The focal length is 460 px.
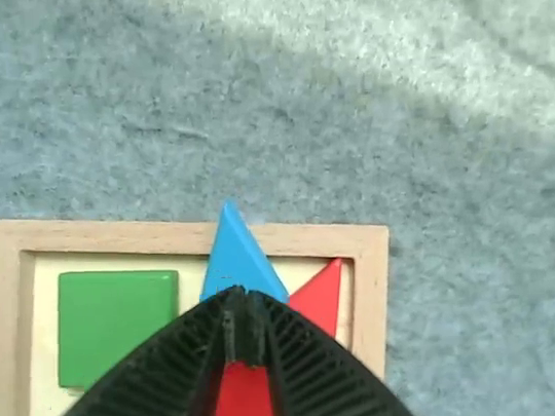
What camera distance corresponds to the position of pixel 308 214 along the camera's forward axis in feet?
0.469

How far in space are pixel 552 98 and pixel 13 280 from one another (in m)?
0.171

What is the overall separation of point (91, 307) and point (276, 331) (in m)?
0.064

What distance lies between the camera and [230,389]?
5.19 inches

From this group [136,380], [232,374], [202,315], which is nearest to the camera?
[136,380]

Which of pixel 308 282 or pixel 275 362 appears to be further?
pixel 308 282

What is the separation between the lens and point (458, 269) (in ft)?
0.453

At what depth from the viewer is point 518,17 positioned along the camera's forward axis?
0.140m

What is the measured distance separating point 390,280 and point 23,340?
0.115 metres

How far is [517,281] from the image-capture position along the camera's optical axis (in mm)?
136

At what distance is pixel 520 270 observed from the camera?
13.7 cm

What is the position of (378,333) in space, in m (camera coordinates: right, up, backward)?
(0.029, -0.036, -0.131)

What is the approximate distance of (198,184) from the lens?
0.479 feet

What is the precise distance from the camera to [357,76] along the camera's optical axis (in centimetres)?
14.3

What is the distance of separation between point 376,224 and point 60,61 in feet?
0.375

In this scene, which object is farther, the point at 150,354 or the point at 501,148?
the point at 501,148

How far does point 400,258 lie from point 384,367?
0.033 m

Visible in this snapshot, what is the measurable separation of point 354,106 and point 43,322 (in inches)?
4.67

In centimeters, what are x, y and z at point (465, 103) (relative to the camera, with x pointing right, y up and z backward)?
(5.6, 3.2, -14.0)

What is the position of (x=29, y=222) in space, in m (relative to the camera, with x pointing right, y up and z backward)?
(-0.076, -0.004, -0.142)

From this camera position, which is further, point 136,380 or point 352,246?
point 352,246

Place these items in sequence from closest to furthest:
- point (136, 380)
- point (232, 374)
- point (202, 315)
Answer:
point (136, 380) < point (202, 315) < point (232, 374)

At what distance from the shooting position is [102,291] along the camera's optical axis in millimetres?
139
